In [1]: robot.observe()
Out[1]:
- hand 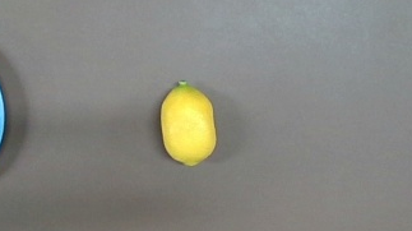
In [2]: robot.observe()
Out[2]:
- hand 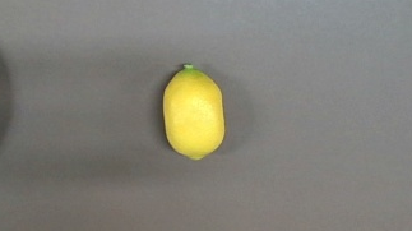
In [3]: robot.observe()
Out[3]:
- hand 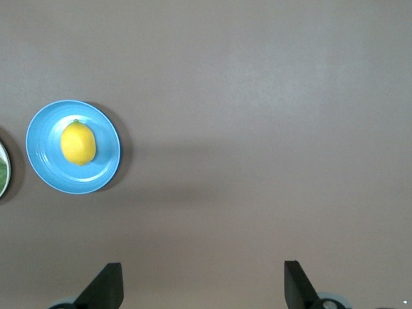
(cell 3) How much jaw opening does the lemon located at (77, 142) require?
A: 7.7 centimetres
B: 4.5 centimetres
A

